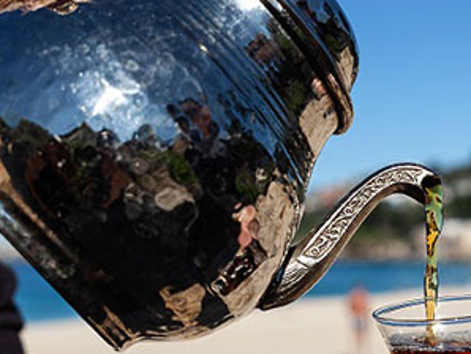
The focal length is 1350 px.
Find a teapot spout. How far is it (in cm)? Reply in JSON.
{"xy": [342, 229], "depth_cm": 55.3}
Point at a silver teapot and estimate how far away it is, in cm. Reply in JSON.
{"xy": [162, 128], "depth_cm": 48.8}
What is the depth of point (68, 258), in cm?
48.8
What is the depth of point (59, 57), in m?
0.491
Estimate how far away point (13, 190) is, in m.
0.484
